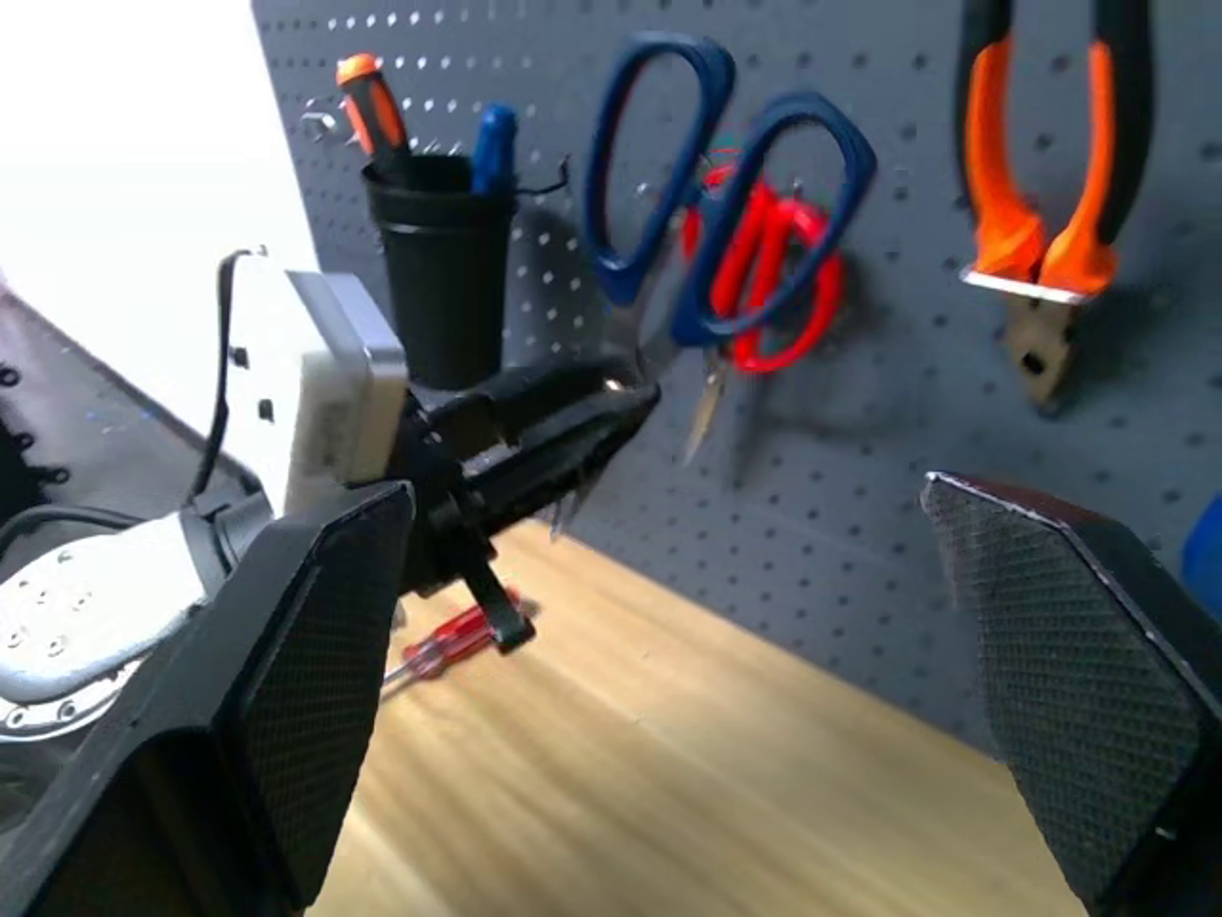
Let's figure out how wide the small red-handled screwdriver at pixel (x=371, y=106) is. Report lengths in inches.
About 1.0 inches across.
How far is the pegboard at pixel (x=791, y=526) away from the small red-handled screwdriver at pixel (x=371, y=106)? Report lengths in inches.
Estimated: 12.9 inches.
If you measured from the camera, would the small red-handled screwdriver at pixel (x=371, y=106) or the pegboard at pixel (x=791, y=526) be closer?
It looks like the small red-handled screwdriver is nearer.
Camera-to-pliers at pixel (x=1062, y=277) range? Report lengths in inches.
Roughly 10.0 inches.
